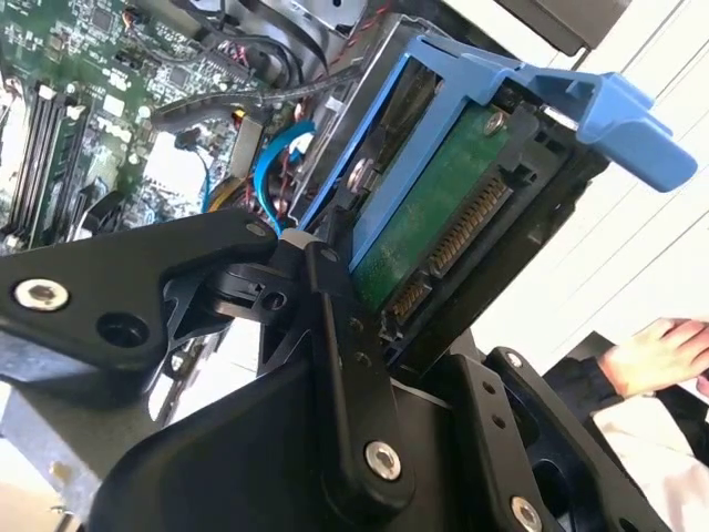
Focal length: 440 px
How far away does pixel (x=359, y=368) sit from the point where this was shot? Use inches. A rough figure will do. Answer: ~3in.
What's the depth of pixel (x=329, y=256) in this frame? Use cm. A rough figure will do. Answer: ~12cm.
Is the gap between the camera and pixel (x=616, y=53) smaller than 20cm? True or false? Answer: False.
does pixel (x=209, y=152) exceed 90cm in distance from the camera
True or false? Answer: False.
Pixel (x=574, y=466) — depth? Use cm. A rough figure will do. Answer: ~9cm.
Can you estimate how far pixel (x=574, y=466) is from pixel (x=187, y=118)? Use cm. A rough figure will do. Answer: ~18cm.
